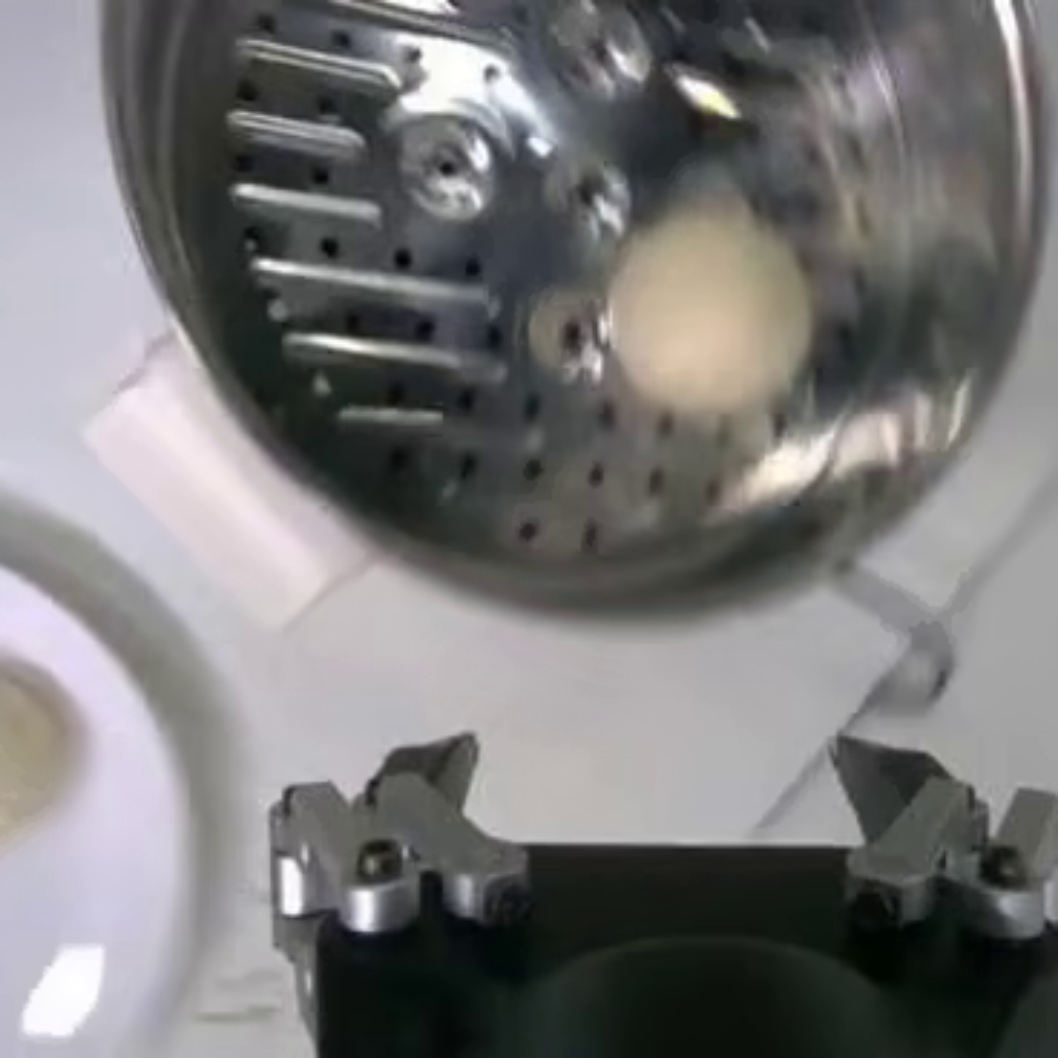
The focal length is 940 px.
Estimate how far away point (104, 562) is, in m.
0.434
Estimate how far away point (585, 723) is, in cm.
51.5
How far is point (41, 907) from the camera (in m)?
0.432
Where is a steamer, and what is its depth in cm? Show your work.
Pixel: (403, 317)
Endpoints: (168, 307), (1027, 307)
Span in pixels = 1027 - 168 = 859 px
Real span ≈ 27.6 cm
Distance = focal length × real span / span in pixels = 940 × 27.6 / 859 = 30.2 cm
